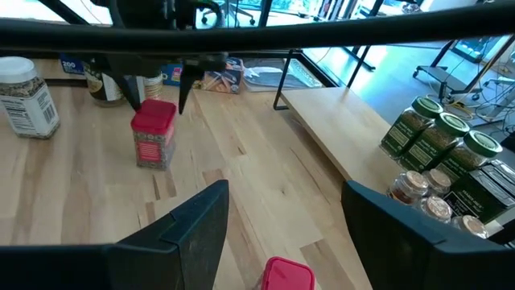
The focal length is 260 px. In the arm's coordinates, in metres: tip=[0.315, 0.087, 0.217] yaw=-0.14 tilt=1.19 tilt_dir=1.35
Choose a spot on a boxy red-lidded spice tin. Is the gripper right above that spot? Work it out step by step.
Boxy red-lidded spice tin: at (153, 120)
Where the gripper would land: below the picture
Error right in the picture ≈ -0.127 m
Error up in the picture ≈ 0.206 m
Picture right, in the arm's axes = (cos(yaw), sin(yaw)) = (cos(-0.14), sin(-0.14)) = (0.990, -0.140)
Picture up, in the arm's axes = (-sin(yaw), cos(yaw)) = (0.140, 0.990)
Move = error right × picture right + error up × picture up = -0.127 × (0.990, -0.140) + 0.206 × (0.140, 0.990) = (-0.097, 0.222) m
New position = tip + move = (0.315, 0.087) + (-0.097, 0.222) = (0.218, 0.309) m
Distance to move = √((-0.097)² + 0.222²) = 0.242 m
Lined up (within 0.02 m)? 0.242 ≥ 0.02, so no
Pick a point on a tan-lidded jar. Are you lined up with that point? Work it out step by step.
Tan-lidded jar: at (408, 188)
Where the gripper would land: below the picture
Error right in the picture ≈ 0.219 m
Error up in the picture ≈ 0.147 m
Picture right, in the arm's axes = (cos(yaw), sin(yaw)) = (cos(-0.14), sin(-0.14)) = (0.990, -0.140)
Picture up, in the arm's axes = (-sin(yaw), cos(yaw)) = (0.140, 0.990)
Move = error right × picture right + error up × picture up = 0.219 × (0.990, -0.140) + 0.147 × (0.140, 0.990) = (0.237, 0.115) m
New position = tip + move = (0.315, 0.087) + (0.237, 0.115) = (0.552, 0.202) m
Distance to move = √(0.237² + 0.115²) = 0.263 m
Lined up (within 0.02 m)? 0.263 ≥ 0.02, so no
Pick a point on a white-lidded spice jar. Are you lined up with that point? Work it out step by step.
White-lidded spice jar: at (26, 99)
Where the gripper would land: below the picture
Error right in the picture ≈ -0.291 m
Error up in the picture ≈ 0.217 m
Picture right, in the arm's axes = (cos(yaw), sin(yaw)) = (cos(-0.14), sin(-0.14)) = (0.990, -0.140)
Picture up, in the arm's axes = (-sin(yaw), cos(yaw)) = (0.140, 0.990)
Move = error right × picture right + error up × picture up = -0.291 × (0.990, -0.140) + 0.217 × (0.140, 0.990) = (-0.258, 0.256) m
New position = tip + move = (0.315, 0.087) + (-0.258, 0.256) = (0.057, 0.343) m
Distance to move = √((-0.258)² + 0.256²) = 0.363 m
Lined up (within 0.02 m)? 0.363 ≥ 0.02, so no
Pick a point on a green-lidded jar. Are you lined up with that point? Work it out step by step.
Green-lidded jar: at (415, 119)
Where the gripper would land: below the picture
Error right in the picture ≈ 0.267 m
Error up in the picture ≈ 0.271 m
Picture right, in the arm's axes = (cos(yaw), sin(yaw)) = (cos(-0.14), sin(-0.14)) = (0.990, -0.140)
Picture up, in the arm's axes = (-sin(yaw), cos(yaw)) = (0.140, 0.990)
Move = error right × picture right + error up × picture up = 0.267 × (0.990, -0.140) + 0.271 × (0.140, 0.990) = (0.302, 0.231) m
New position = tip + move = (0.315, 0.087) + (0.302, 0.231) = (0.617, 0.318) m
Distance to move = √(0.302² + 0.231²) = 0.380 m
Lined up (within 0.02 m)? 0.380 ≥ 0.02, so no
